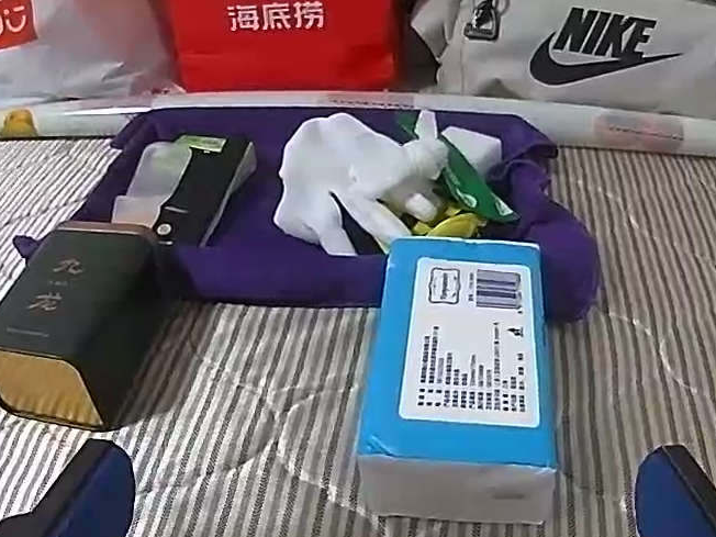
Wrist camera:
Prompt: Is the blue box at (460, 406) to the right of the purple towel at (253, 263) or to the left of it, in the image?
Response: right

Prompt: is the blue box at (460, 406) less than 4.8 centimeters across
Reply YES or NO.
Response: NO

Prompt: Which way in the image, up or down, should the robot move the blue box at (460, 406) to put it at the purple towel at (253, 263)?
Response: up

